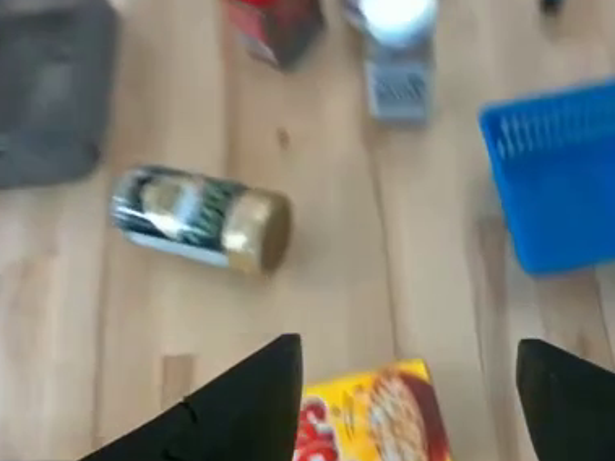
* **object length the container at <193, 215>:** 110 millimetres
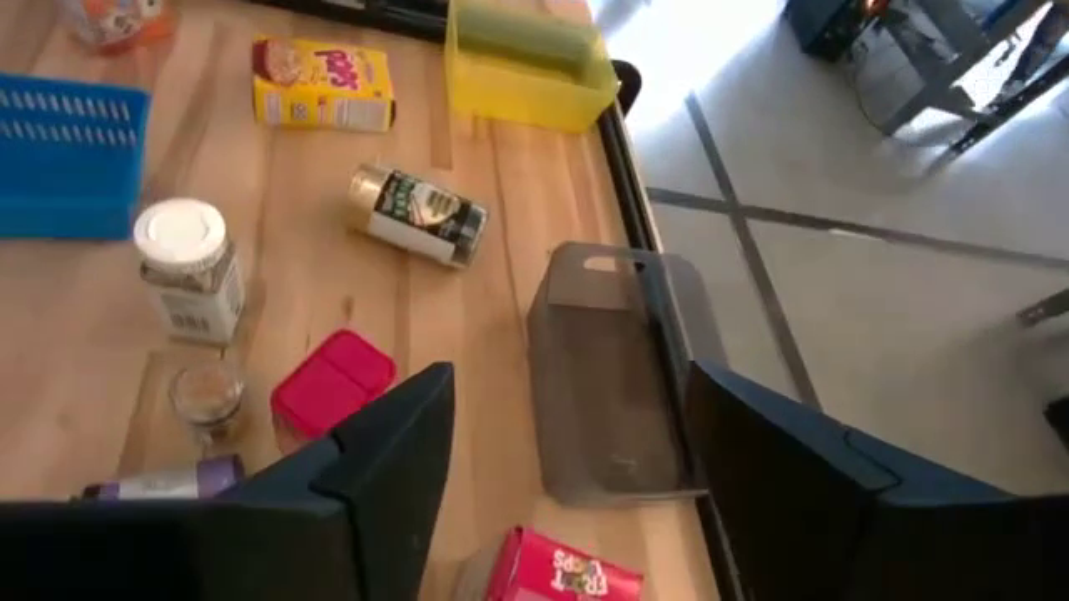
* **object length the dark seasoning can at <406, 211>:** 109 millimetres
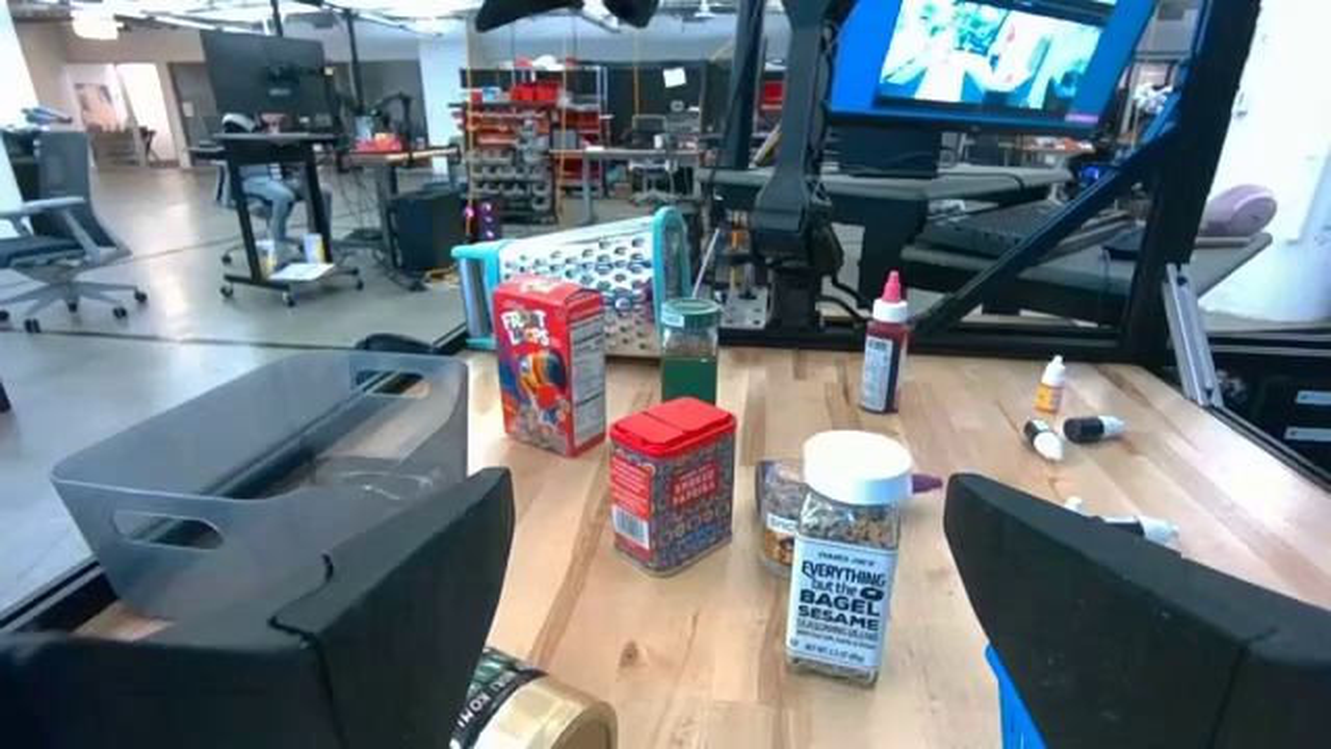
* **object length the seasoning jar at <857, 465>:** 123 millimetres
